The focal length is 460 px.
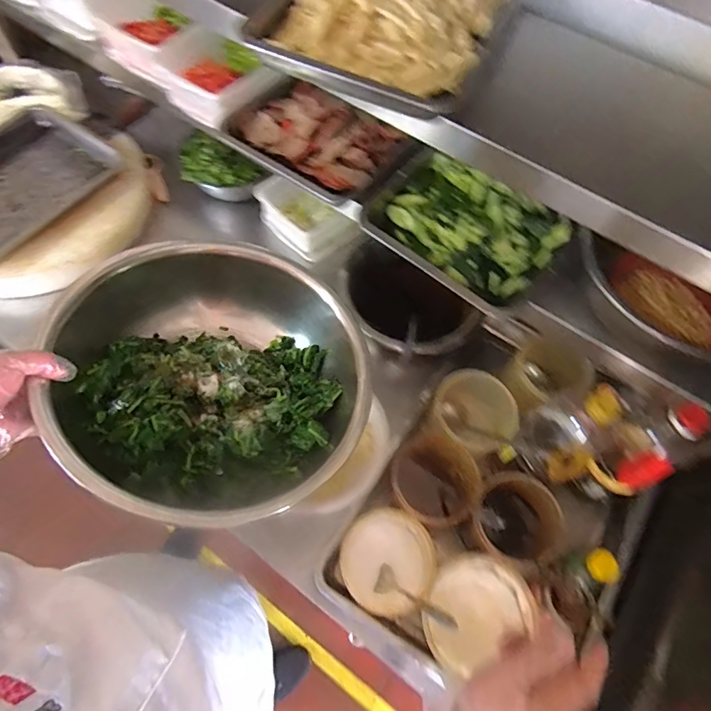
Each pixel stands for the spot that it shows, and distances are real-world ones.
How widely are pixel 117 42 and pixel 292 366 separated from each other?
0.735 meters

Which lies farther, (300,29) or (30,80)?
(30,80)

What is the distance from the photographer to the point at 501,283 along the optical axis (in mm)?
705

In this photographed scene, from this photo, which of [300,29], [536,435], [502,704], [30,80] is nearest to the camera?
[502,704]

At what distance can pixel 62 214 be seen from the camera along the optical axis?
903 millimetres

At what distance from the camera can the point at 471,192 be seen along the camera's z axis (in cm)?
73.7

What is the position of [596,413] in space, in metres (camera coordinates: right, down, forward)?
(0.301, 0.073, 0.580)

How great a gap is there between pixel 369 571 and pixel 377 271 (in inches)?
22.48

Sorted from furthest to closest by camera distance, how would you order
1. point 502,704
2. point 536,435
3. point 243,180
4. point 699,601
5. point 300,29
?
point 243,180
point 699,601
point 536,435
point 300,29
point 502,704

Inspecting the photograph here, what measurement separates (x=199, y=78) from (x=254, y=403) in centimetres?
62.5

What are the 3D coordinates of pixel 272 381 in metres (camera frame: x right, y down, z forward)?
(-0.121, 0.037, 0.674)

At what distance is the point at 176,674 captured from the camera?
0.379 meters

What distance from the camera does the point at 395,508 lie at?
2.343ft

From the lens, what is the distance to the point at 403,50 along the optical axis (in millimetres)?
581

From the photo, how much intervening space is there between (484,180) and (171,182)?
750mm

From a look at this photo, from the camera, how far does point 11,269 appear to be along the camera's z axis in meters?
0.854

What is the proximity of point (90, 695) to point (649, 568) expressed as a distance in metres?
0.823

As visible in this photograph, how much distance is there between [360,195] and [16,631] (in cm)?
65.6

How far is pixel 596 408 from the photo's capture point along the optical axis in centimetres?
58.4

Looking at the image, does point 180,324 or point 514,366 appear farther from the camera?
point 514,366

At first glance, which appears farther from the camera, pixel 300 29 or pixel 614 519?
pixel 614 519

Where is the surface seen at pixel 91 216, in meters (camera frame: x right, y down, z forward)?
(-0.528, -0.279, 0.929)

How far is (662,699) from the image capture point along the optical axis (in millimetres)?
643
